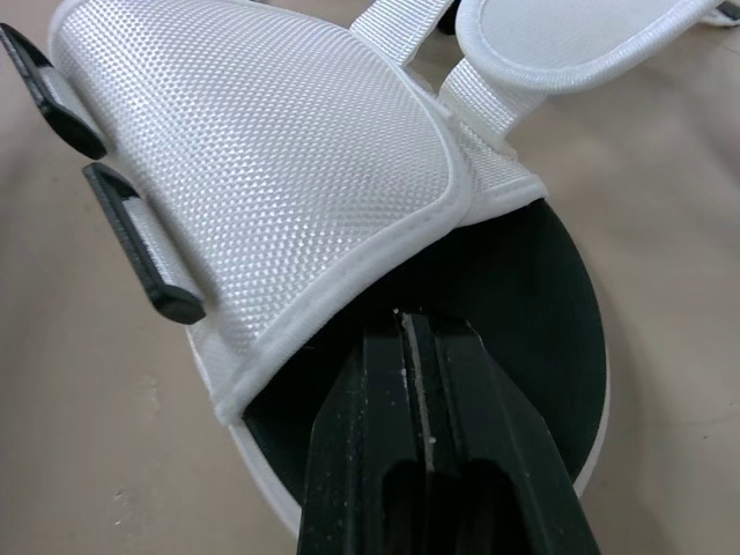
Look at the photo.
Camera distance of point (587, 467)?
3.8 in

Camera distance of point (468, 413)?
2.4 in

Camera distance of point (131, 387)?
4.8 in

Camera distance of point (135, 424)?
4.5 in

